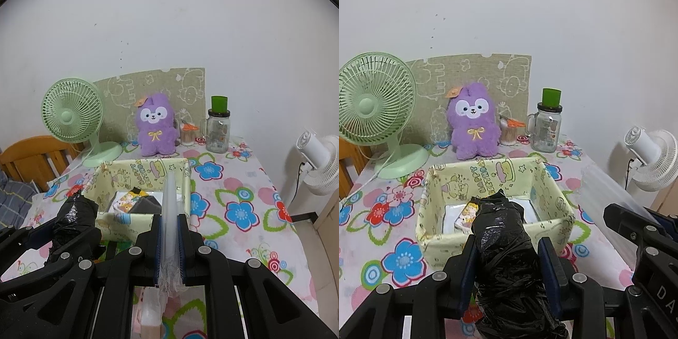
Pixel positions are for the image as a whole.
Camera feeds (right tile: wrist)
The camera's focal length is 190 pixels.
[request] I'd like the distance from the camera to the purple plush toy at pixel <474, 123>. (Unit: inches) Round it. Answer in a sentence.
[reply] From the look of it, the purple plush toy at pixel <474, 123> is 19 in from the camera.
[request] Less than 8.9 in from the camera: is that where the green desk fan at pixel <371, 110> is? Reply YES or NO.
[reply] NO
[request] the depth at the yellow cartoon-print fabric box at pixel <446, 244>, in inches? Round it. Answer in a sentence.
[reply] The yellow cartoon-print fabric box at pixel <446, 244> sits 7 in from the camera.
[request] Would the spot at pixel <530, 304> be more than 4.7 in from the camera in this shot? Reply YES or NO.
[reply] NO
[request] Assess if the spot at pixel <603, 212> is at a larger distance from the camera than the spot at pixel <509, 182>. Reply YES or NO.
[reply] NO
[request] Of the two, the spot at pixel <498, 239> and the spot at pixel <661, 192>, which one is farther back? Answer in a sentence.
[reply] Given the spot at pixel <498, 239> and the spot at pixel <661, 192>, the farther one from the lens is the spot at pixel <661, 192>.
